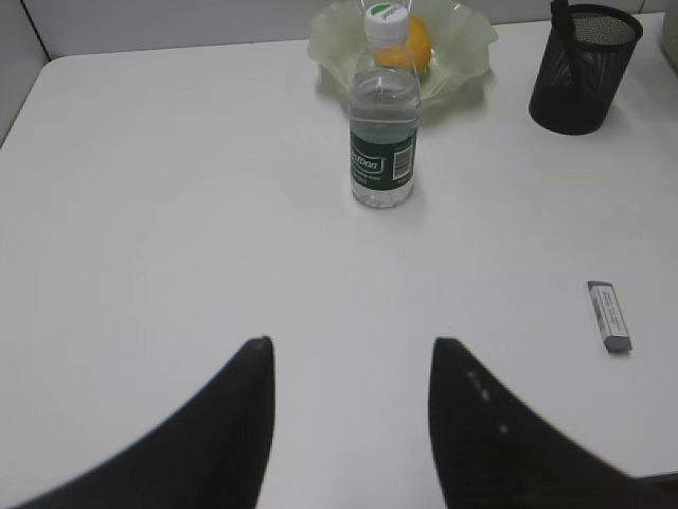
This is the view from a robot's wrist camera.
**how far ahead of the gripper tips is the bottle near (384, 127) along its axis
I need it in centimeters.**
The bottle near (384, 127) is 31.9cm ahead.

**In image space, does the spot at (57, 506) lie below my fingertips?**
Yes.

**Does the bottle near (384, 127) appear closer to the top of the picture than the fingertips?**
Yes.

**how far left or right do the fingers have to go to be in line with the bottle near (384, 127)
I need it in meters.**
Maybe 0.031m right.

